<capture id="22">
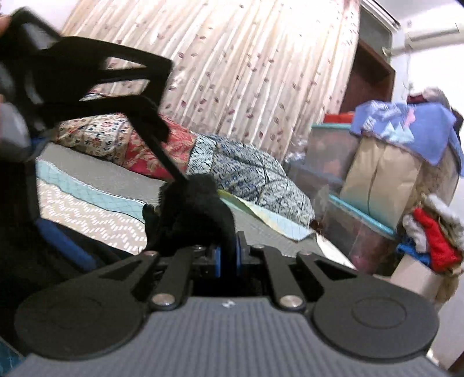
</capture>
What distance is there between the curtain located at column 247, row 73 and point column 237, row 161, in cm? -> Just about 72.8 centimeters.
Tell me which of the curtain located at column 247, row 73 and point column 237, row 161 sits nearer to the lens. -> Pretty sure it's point column 237, row 161.
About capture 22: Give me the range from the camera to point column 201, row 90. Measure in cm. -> Maybe 111.9 centimeters.
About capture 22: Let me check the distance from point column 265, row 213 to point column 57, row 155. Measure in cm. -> Just about 64.4 centimeters.
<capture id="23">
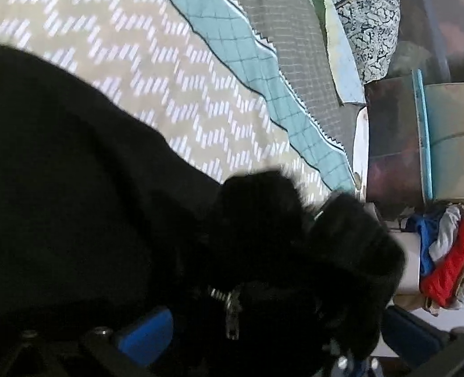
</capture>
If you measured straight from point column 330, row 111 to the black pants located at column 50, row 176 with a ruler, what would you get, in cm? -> The distance is about 46.4 centimeters.
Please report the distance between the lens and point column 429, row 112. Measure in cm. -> Estimated at 68.2 centimeters.
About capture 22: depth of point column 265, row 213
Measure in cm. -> It's roughly 59.2 centimeters from the lens.
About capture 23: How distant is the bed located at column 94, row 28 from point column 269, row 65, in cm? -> About 22.6 centimeters, straight-line.
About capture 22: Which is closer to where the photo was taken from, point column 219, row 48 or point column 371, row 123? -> Point column 371, row 123, it seems.
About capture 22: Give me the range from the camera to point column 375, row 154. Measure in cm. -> Somewhere near 62.3 centimeters.
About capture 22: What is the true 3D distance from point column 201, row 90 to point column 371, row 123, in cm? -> That's roughly 87.7 centimeters.
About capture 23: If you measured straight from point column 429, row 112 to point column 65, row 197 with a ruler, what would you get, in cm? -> Approximately 79.1 centimeters.
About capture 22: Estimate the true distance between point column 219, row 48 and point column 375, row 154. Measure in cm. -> Roughly 98.8 centimeters.
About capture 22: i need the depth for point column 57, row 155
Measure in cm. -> It's roughly 49.7 centimeters from the lens.
